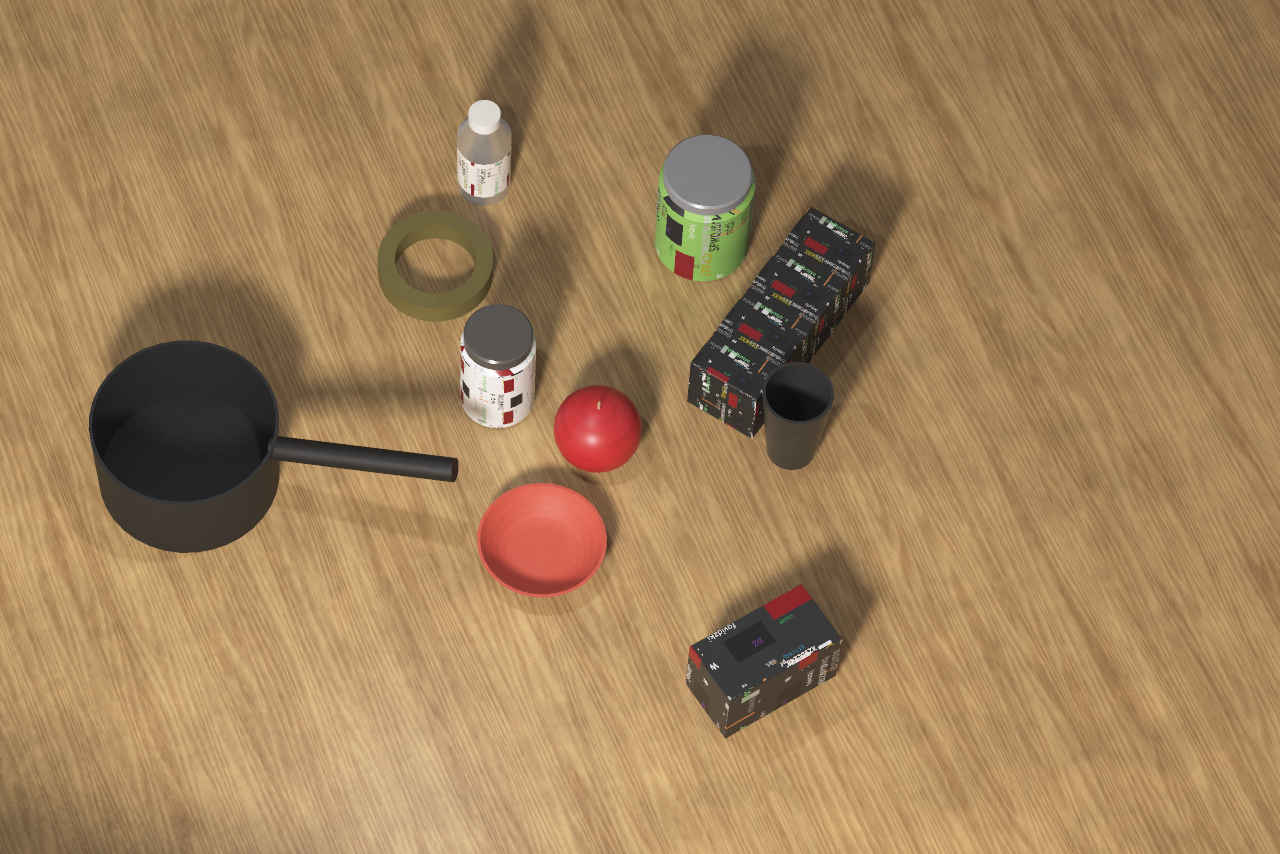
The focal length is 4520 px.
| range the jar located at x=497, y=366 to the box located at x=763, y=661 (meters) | 0.4 |
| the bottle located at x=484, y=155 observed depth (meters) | 4.2 |
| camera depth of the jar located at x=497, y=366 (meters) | 4.1 |
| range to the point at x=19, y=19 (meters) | 4.4 |
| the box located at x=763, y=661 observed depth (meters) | 4.0 |
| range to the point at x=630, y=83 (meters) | 4.4 |
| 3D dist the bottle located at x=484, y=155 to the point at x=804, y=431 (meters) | 0.4 |
